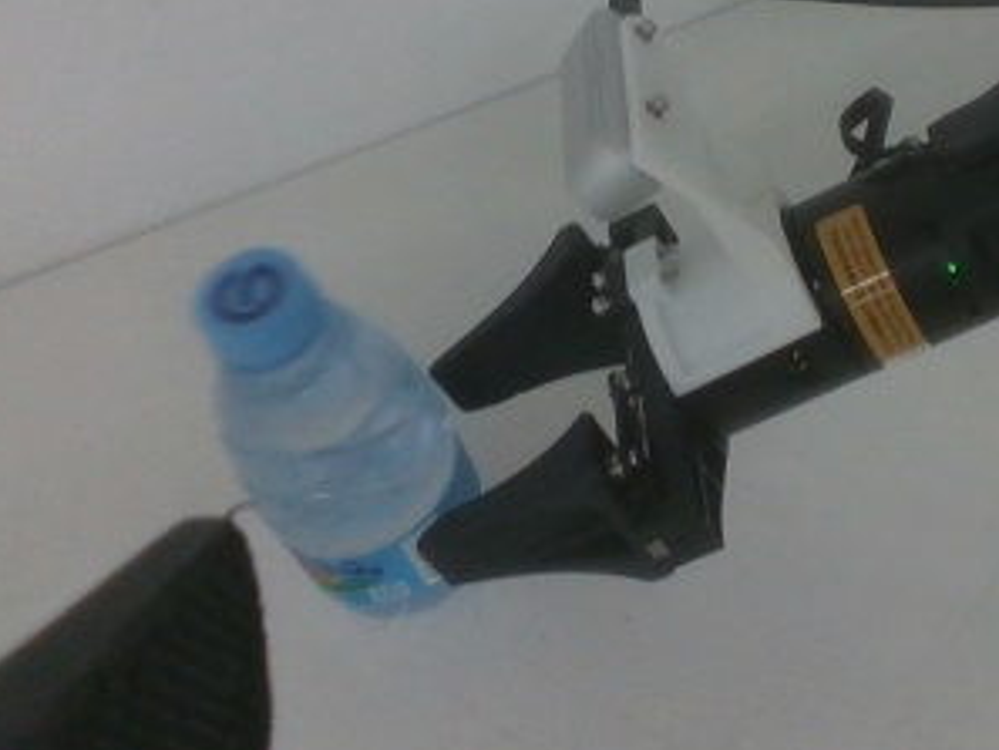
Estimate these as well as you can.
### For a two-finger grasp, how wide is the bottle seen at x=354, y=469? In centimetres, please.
Around 7 centimetres across.

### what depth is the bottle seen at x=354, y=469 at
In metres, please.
Looks like 0.47 metres.

